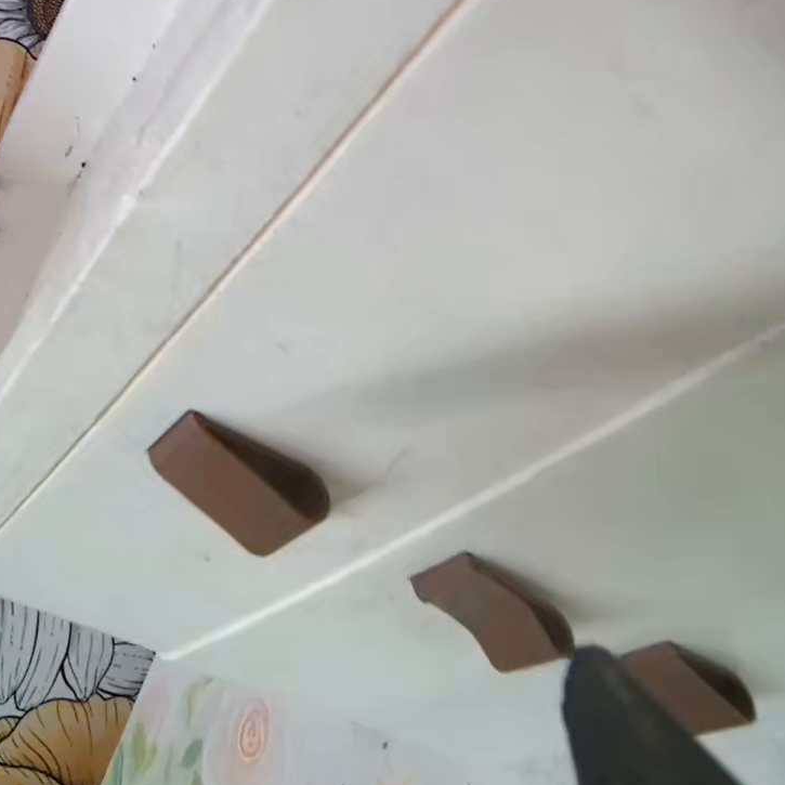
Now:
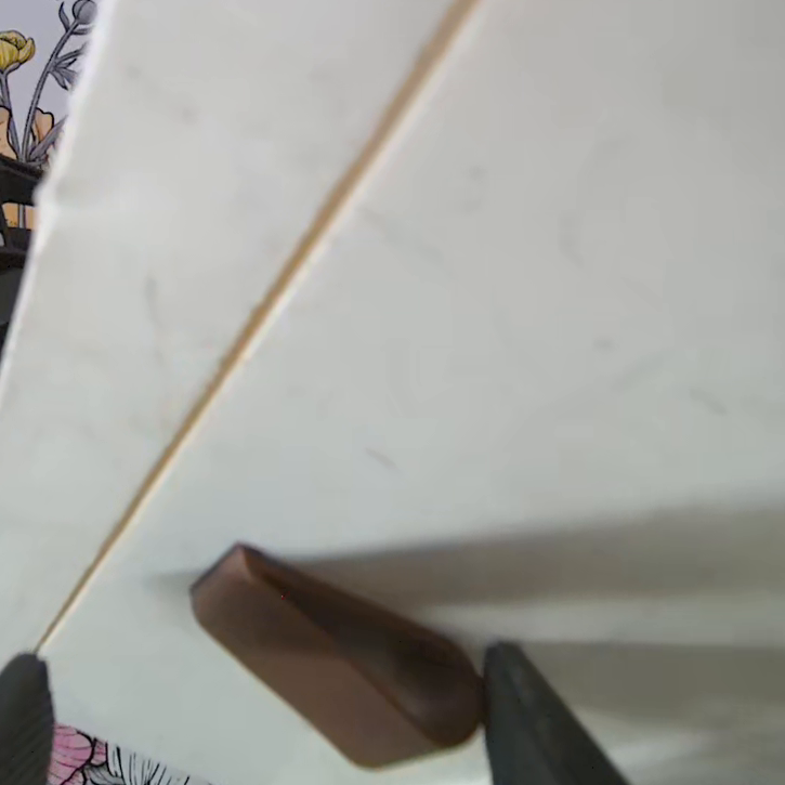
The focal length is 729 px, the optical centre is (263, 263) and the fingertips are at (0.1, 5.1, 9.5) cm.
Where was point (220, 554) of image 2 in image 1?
[175, 420]
